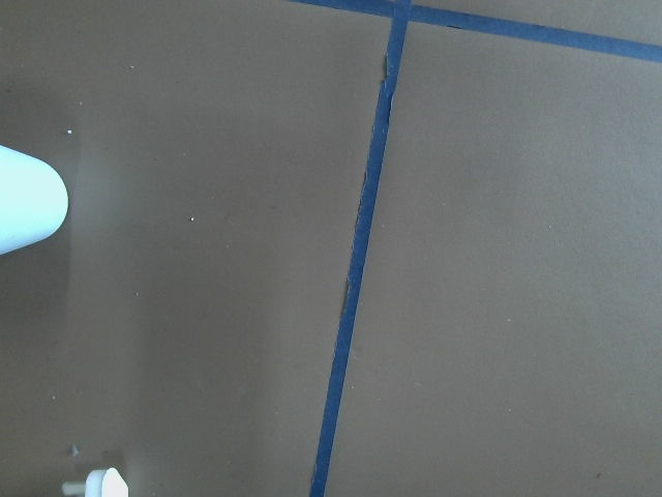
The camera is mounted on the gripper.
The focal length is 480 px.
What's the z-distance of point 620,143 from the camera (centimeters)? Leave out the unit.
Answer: 31.3
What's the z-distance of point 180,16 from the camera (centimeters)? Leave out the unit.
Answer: 31.2
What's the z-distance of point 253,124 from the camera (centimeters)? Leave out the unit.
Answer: 31.7
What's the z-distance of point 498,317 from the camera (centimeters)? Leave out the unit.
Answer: 32.6
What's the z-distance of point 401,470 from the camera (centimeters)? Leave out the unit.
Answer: 33.8
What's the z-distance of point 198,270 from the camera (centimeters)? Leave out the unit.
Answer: 32.8
